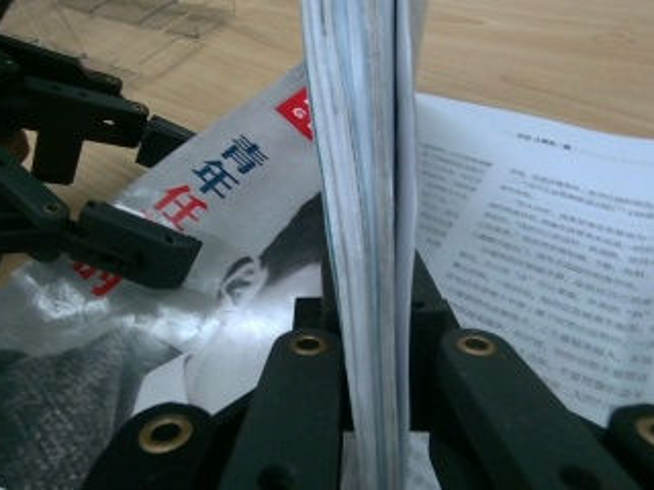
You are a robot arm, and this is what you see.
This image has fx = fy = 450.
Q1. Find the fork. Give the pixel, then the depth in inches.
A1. not found

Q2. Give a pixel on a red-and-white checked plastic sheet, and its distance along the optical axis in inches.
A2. not found

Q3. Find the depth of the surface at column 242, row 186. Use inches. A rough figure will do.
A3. 8

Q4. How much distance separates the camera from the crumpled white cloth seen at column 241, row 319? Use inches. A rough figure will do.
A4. crumpled white cloth not visible

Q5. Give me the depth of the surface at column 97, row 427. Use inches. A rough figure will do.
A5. 5

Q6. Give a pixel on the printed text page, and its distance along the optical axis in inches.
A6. column 558, row 246, 7 inches

